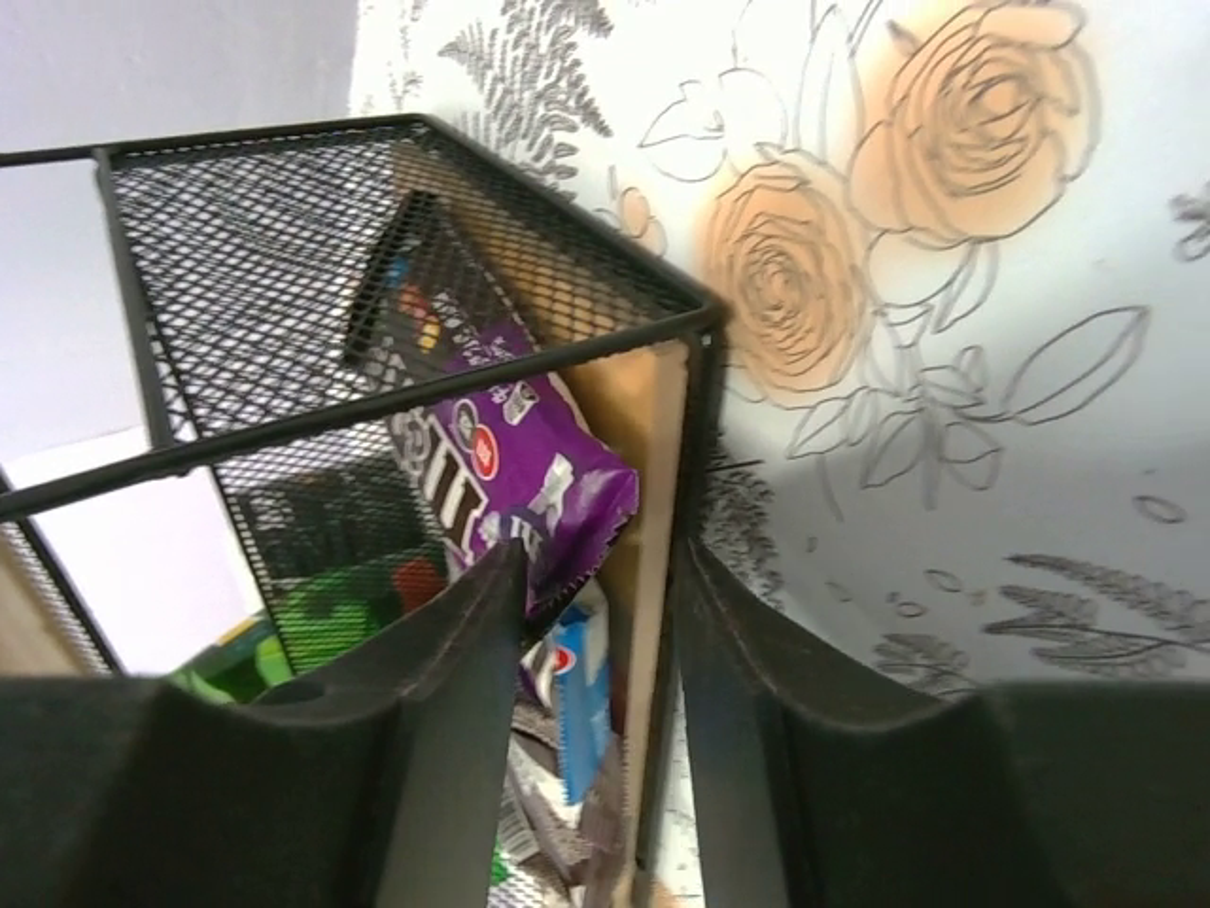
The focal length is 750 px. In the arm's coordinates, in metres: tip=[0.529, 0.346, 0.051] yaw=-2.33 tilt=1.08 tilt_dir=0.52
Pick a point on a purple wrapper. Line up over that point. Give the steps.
Purple wrapper: at (505, 464)
Spot straight below the gripper: (598, 557)
Error right in the image: about -0.027 m
Error up in the image: about 0.009 m
Image right, in the arm's axes = (cos(yaw), sin(yaw)) = (cos(-2.33), sin(-2.33)) = (-0.688, -0.725)
Image up, in the arm's axes = (-sin(yaw), cos(yaw)) = (0.725, -0.688)
Move = error right * image right + error up * image up = -0.027 * (-0.688, -0.725) + 0.009 * (0.725, -0.688) = (0.025, 0.013) m
Goal = tip + move = (0.529, 0.346) + (0.025, 0.013) = (0.554, 0.359) m
Length of the move = sqrt(0.025^2 + 0.013^2) = 0.028 m
Lined up before the move (within 0.02 m)? 0.028 >= 0.02, so no
